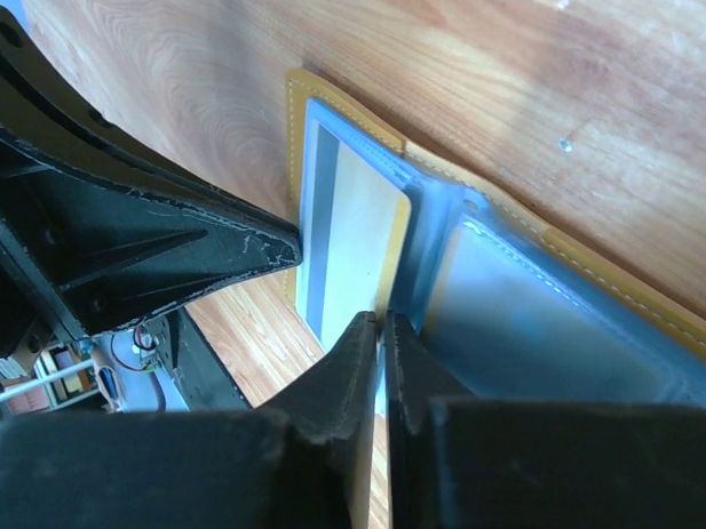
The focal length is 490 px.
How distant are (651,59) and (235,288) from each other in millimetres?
232

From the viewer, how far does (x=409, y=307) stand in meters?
0.137

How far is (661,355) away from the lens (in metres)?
0.085

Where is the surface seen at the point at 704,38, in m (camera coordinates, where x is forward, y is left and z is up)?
(0.075, -0.057, 0.037)

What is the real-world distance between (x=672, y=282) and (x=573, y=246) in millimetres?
20

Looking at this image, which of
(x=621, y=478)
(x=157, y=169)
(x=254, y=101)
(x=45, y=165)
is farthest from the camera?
(x=254, y=101)

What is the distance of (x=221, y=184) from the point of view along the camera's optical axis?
247 mm

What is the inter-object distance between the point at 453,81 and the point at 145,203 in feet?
0.345

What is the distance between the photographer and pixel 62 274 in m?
0.163

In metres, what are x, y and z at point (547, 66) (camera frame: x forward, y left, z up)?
(0.098, -0.040, 0.040)

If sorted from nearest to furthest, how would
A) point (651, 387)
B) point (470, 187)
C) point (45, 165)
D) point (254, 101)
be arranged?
point (651, 387) → point (470, 187) → point (45, 165) → point (254, 101)

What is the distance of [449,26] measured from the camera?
11.3cm

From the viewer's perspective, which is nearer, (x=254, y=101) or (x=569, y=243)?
(x=569, y=243)

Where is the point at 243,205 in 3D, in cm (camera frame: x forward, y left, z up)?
(18.0, 3.9, 2.1)

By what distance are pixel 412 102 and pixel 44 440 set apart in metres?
0.117

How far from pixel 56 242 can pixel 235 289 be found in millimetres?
120

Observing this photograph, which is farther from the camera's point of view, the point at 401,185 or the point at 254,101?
the point at 254,101

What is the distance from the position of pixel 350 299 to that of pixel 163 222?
0.068 meters

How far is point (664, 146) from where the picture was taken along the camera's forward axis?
8.5 centimetres

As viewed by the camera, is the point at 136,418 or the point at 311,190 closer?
the point at 136,418

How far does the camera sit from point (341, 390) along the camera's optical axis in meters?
0.085

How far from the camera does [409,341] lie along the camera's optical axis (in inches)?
4.45

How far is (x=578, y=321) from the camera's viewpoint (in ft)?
0.313
